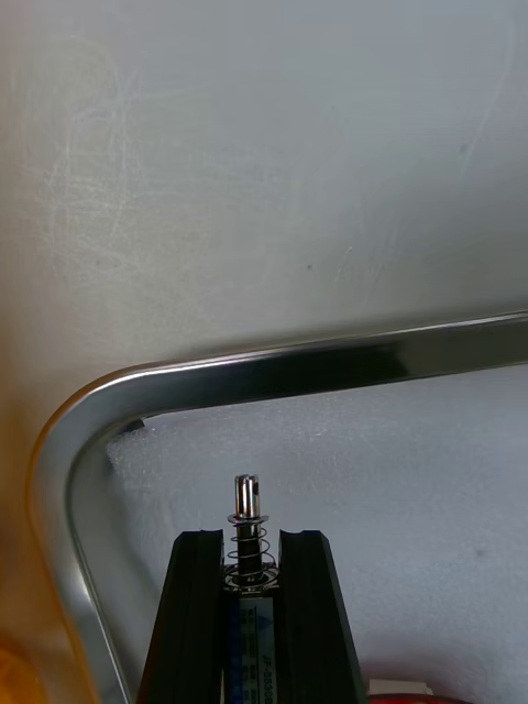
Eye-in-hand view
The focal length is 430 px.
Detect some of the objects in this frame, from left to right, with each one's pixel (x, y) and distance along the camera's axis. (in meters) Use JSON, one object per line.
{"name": "silver metal tray", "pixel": [108, 597], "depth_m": 0.125}
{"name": "red object", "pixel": [382, 699], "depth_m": 0.142}
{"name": "white foam sheet", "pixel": [418, 491], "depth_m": 0.135}

